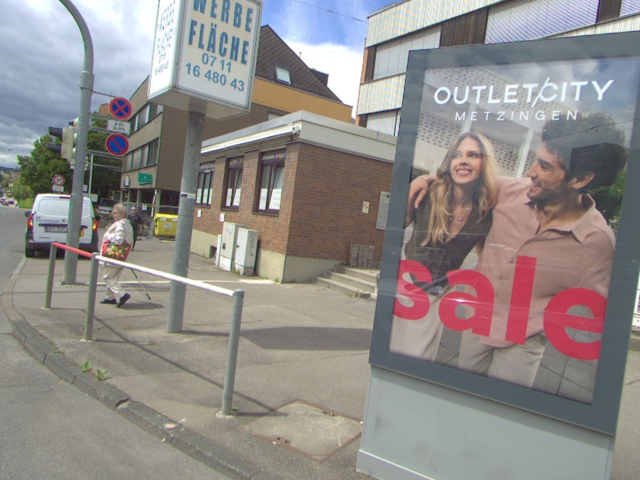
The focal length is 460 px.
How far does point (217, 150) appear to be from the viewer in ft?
56.6

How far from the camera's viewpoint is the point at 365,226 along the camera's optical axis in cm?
1304

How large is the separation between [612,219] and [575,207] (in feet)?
0.59

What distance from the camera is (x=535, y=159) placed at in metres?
2.50

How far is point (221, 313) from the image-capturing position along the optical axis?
7.49m

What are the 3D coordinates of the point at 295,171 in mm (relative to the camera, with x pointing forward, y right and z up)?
(11928, -619, 1675)

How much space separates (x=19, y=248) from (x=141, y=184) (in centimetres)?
1722

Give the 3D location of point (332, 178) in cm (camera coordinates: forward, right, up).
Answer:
(1238, 35, 156)

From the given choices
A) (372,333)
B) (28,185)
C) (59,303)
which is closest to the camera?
(372,333)

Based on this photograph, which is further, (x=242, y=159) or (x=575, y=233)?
(x=242, y=159)

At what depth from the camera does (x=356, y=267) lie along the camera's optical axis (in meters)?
12.7

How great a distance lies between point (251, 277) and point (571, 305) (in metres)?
11.3

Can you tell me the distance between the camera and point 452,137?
8.99 ft

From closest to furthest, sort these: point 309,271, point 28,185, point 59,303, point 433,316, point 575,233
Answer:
1. point 575,233
2. point 433,316
3. point 59,303
4. point 309,271
5. point 28,185

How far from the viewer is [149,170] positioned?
31.0 m

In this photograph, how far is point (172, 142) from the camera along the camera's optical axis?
29.0 metres

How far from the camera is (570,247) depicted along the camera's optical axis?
7.80 feet

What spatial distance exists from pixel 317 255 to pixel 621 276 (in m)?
10.3

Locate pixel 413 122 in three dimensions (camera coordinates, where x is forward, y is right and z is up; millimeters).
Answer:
(2878, 583, 702)

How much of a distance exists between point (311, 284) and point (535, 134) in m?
9.83

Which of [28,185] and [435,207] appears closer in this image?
[435,207]

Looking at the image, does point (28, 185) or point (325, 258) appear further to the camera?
point (28, 185)

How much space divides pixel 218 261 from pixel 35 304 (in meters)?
8.09
